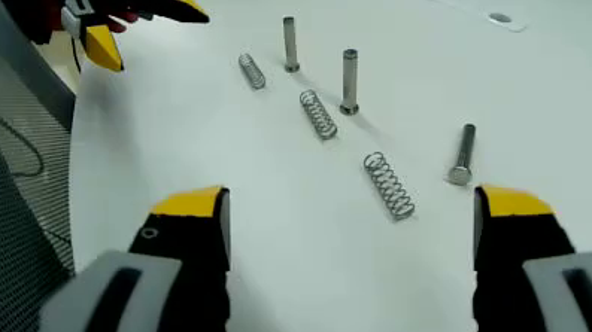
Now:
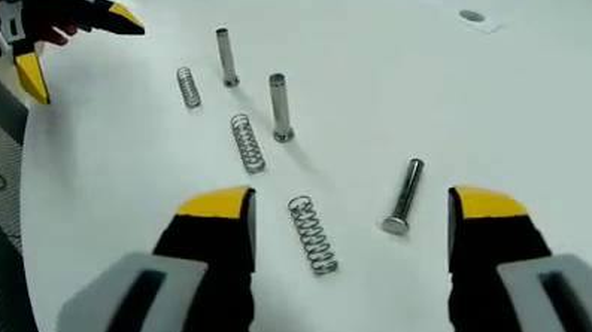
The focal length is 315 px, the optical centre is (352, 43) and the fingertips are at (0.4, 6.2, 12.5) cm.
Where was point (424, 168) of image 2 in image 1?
[475, 132]
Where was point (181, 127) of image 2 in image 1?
[246, 105]
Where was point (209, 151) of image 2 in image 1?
[277, 124]
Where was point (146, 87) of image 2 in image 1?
[207, 72]
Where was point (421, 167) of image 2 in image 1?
[473, 130]
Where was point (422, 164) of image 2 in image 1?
[474, 129]
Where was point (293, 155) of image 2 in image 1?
[359, 125]
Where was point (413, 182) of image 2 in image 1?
[470, 141]
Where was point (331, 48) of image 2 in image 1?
[380, 42]
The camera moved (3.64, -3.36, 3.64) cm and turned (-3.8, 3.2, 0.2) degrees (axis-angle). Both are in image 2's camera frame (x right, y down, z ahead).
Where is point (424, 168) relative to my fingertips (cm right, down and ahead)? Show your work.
In image 1: (475, 132)
Lens distortion: significant, but it mostly cancels in the depth
With the camera's turn undone = (475, 132) rotated by (3.8, -3.2, -0.2) degrees = (454, 108)
Shift in y = 108 - 168 = -60 px
Pixels from centre = 108 - 43 = 65 px
Depth = (focal length * move down - pixels from centre * move ahead) / shift = (315 * (-3.36) - 65 * 3.64) / (-60) = (-1058.4 - 236.6) / (-60) = -1295 / (-60) = 21.6 cm
Right of the camera ~ 5.3 cm
Down from the camera ~ 9.3 cm
Offset = (right, down, depth) - fingertips = (5.3, 9.3, 21.6) - (0.4, 6.2, 12.5) = (4.9, 3.1, 9.1) cm
Between the fingers? no
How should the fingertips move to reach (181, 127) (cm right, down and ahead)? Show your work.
In image 1: (246, 105)
Lens distortion: too large to triangulate
Depth by eye ~ 23.5 cm
Right of the camera ~ -14.7 cm
Down from the camera ~ 7.2 cm
Offset = (right, down, depth) - fingertips = (-14.7, 7.2, 23.5) - (0.4, 6.2, 12.5) = (-15.1, 1.0, 11.0) cm
Between the fingers? no
